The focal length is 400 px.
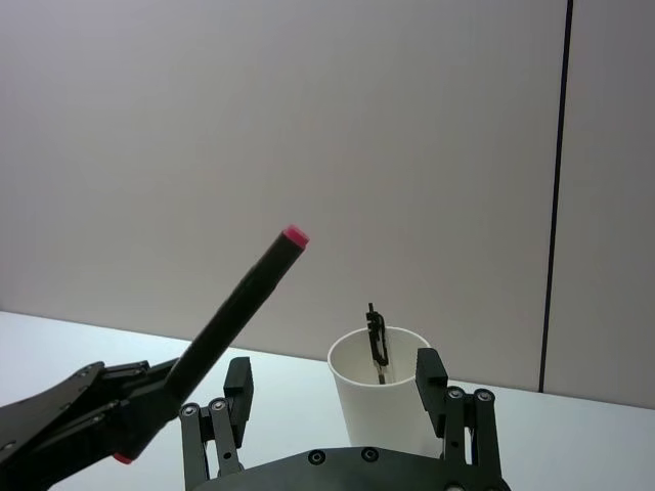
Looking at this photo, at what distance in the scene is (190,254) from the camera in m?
0.56

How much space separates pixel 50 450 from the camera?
18.5 centimetres

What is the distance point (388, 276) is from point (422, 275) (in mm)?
38

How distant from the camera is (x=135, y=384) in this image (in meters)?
0.22

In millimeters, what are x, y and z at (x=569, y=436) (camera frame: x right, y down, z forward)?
(229, 179, 374)

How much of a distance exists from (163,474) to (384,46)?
1.548 feet

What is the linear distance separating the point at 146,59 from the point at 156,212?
0.19 meters

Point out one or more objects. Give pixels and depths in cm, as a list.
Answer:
- pen holder (374, 404): 30.9 cm

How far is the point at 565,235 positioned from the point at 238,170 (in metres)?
0.35

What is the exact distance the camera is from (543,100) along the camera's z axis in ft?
1.09

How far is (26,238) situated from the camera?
27.46 inches

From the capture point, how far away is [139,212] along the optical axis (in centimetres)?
56.4

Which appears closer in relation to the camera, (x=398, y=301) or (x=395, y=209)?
(x=395, y=209)

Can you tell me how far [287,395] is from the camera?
1.581 ft

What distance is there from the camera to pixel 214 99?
452 mm

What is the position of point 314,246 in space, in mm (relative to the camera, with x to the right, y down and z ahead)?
(-12, 0, 476)

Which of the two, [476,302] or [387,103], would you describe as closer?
[387,103]

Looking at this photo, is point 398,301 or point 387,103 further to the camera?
point 398,301
